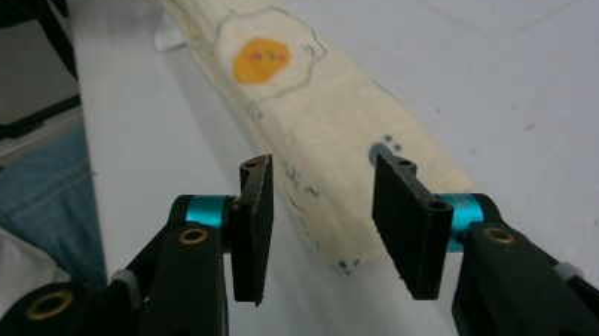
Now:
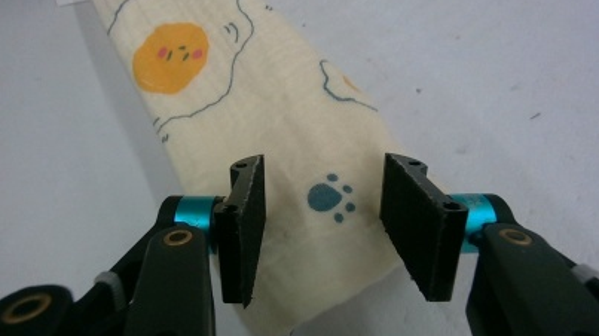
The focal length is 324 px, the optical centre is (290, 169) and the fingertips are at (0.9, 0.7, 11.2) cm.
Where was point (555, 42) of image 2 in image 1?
[545, 74]
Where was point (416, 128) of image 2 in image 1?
[437, 137]
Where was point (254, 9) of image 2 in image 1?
[326, 43]
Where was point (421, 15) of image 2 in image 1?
[439, 56]
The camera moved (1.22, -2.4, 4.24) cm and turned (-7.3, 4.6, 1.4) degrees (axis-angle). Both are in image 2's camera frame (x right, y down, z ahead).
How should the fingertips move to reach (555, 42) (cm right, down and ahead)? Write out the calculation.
Same point in image 1: (545, 74)
Lens distortion: small
With the camera's turn undone = (545, 74) rotated by (7.3, -4.6, -1.4) degrees = (513, 28)
Disparity in x = 513 - 555 = -42 px
Pixels from centre = 513 - 290 = 223 px
Depth = (focal length * move right - pixels from centre * move ahead) / disparity = (324 * 1.22 - 223 * 4.24) / (-42) = (395.28 - 945.52) / (-42) = -550.24 / (-42) = 13.1 cm
Right of the camera = (x - centre x) * depth / focal length = (555 - 290) * 13.1 / 324 = 10.7 cm
Down from the camera = (y - centre y) * depth / focal length = (42 - 169) * 13.1 / 324 = -5.1 cm
From the fingertips = (right, down, depth) - fingertips = (10.7, -5.1, 13.1) - (0.9, 0.7, 11.2) = (9.8, -5.8, 1.9) cm
Would closing now pinch that exact spot? no
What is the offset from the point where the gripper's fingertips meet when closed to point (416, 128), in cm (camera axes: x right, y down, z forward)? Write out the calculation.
Same point in image 1: (437, 137)
Lens distortion: small
With the camera's turn undone = (437, 137) rotated by (7.3, -4.6, -1.4) degrees = (408, 93)
Disparity in y = 93 - 128 = -35 px
Pixels from centre = 93 - 169 = -76 px
Depth = (focal length * move down - pixels from centre * move ahead) / disparity = (324 * (-2.4) - (-76) * 4.24) / (-35) = (-777.6 - (-322.24)) / (-35) = -455.36 / (-35) = 13.0 cm
Right of the camera = (x - centre x) * depth / focal length = (416 - 290) * 13.0 / 324 = 5.1 cm
Down from the camera = (y - centre y) * depth / focal length = (128 - 169) * 13.0 / 324 = -1.6 cm
From the fingertips = (right, down, depth) - fingertips = (5.1, -1.6, 13.0) - (0.9, 0.7, 11.2) = (4.2, -2.3, 1.8) cm
Would closing now pinch that exact spot? no
